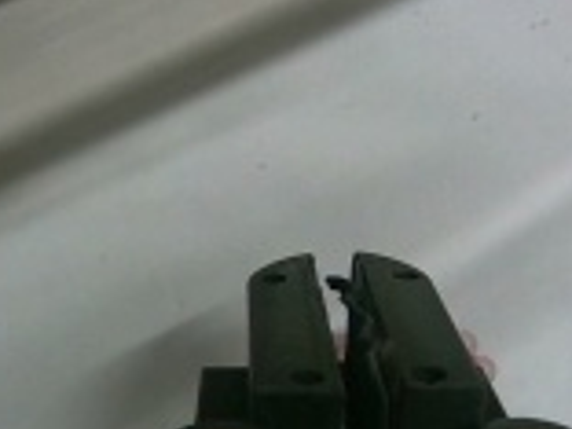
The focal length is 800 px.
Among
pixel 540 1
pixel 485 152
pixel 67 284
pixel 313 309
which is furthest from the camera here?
pixel 540 1

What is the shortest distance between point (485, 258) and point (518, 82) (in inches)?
1.58

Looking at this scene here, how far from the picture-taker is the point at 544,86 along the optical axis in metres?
0.158

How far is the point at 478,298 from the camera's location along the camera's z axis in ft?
0.434

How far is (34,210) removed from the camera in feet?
0.443

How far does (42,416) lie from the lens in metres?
0.117

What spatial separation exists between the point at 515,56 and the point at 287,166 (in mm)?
53

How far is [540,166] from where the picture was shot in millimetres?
147

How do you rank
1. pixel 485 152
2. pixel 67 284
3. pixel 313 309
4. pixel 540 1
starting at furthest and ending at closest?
pixel 540 1 > pixel 485 152 > pixel 67 284 > pixel 313 309

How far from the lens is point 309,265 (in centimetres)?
11.9

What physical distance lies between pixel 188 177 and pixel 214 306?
0.99 inches

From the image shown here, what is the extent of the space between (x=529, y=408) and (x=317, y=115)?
2.52 inches

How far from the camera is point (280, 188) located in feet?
0.461

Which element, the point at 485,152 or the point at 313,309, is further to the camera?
the point at 485,152

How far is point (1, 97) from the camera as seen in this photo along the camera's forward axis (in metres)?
0.147

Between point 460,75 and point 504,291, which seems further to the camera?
point 460,75

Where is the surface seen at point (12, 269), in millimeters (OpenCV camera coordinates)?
(-45, 9, 129)

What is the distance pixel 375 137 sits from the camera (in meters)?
0.148

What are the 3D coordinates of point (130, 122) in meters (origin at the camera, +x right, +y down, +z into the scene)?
(-0.028, -0.016, 0.146)

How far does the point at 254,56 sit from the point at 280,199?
32 millimetres

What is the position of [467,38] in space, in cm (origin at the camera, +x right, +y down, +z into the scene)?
(3.6, -3.4, 16.2)

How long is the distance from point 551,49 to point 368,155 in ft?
0.152
